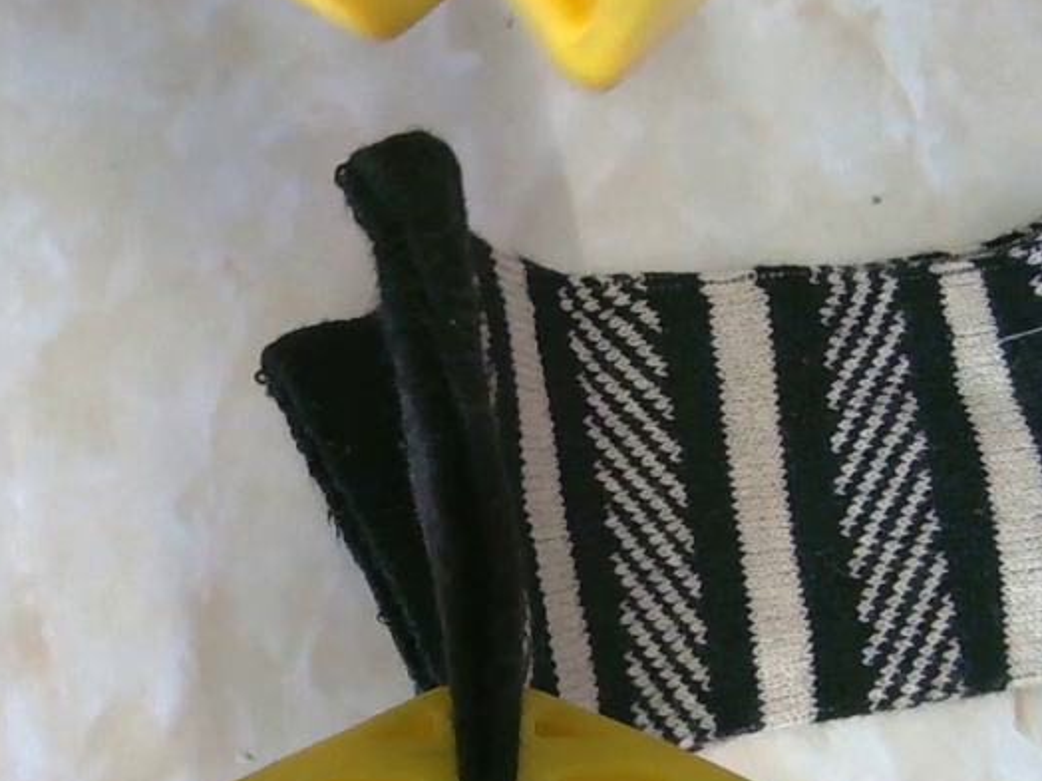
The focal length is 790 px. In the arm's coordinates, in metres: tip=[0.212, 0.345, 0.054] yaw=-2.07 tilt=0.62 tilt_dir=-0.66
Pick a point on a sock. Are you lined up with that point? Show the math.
Sock: pixel (810, 489)
Spot straight below the gripper: (444, 679)
Gap right in the image ≈ 0.064 m
Gap up in the image ≈ 0.033 m
Image right, in the arm's axes = (cos(yaw), sin(yaw)) = (cos(-2.07), sin(-2.07)) = (-0.479, -0.878)
Image up, in the arm's axes = (-sin(yaw), cos(yaw)) = (0.878, -0.479)
Move = gap right × image right + gap up × image up = 0.064 × (-0.479, -0.878) + 0.033 × (0.878, -0.479) = (-0.002, -0.072) m
Goal = tip + move = (0.212, 0.345) + (-0.002, -0.072) = (0.210, 0.273) m
Length of the move = √((-0.002)² + (-0.072)²) = 0.072 m
Lined up (within 0.02 m)? 0.072 ≥ 0.02, so no
